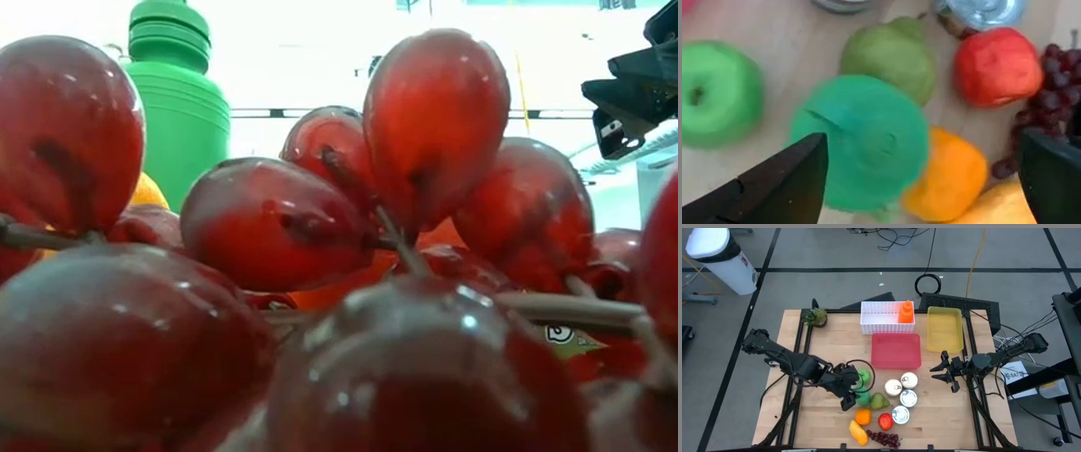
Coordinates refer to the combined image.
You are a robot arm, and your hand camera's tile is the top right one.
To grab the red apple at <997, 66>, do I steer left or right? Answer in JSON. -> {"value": "right"}
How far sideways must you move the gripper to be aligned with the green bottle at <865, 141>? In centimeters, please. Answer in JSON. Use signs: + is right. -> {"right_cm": -2.0}
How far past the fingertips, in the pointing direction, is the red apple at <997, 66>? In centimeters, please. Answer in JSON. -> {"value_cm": 18.3}
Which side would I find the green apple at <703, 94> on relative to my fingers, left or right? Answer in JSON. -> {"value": "left"}
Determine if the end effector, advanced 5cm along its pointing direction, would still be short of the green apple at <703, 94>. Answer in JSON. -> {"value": true}
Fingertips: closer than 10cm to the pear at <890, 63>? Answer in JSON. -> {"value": false}
